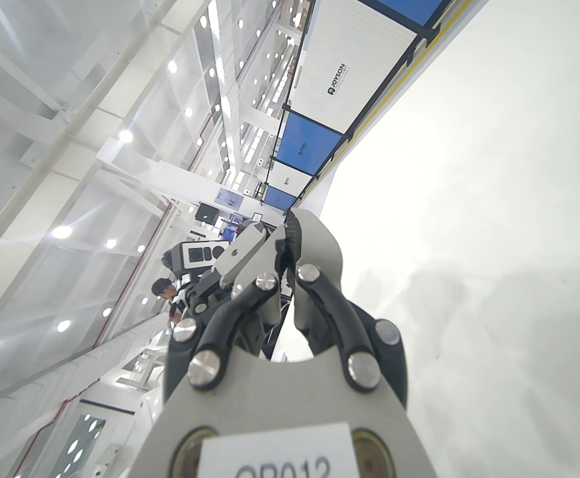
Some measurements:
Input: quick check: the spot at (142, 275) or the spot at (166, 91) closer to cam?
Output: The spot at (166, 91) is the nearer one.
Input: How far is the spot at (142, 275) from the spot at (315, 176)? [meters]
Output: Roughly 6.49 meters.
Input: From the camera, how far is the spot at (151, 75)? [meters]
Output: Roughly 4.53 meters.
Input: distance from camera to the spot at (51, 341)? [meters]
Output: About 5.09 meters from the camera.
Input: What distance is there between the spot at (154, 362) and the spot at (166, 91)? [meters]
Output: Just about 8.04 meters.
